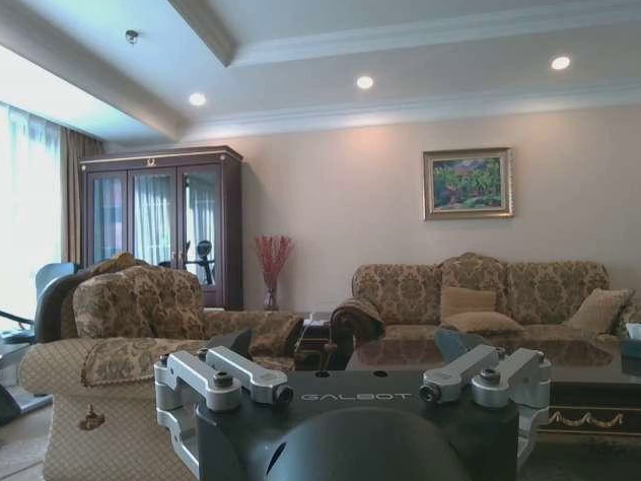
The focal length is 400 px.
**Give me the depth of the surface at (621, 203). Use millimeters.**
3464 millimeters

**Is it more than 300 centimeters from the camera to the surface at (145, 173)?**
Yes

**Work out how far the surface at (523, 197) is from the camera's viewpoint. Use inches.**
142.4 inches

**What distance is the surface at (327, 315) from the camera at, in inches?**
126.5 inches

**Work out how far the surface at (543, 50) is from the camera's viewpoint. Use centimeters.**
297.9 centimeters

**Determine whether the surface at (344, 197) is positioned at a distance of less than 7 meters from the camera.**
Yes

